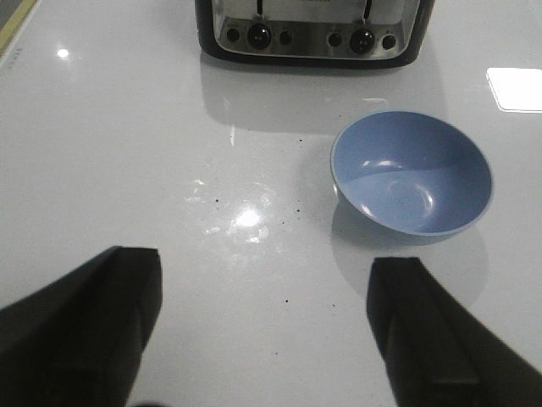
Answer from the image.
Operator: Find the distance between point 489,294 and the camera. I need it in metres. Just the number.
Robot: 0.340
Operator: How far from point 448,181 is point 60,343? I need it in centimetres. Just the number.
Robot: 36.9
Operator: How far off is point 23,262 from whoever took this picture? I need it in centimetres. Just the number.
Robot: 35.3
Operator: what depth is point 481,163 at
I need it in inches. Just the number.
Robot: 14.1
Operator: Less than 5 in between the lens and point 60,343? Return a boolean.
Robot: True
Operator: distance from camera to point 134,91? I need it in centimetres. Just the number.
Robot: 47.9
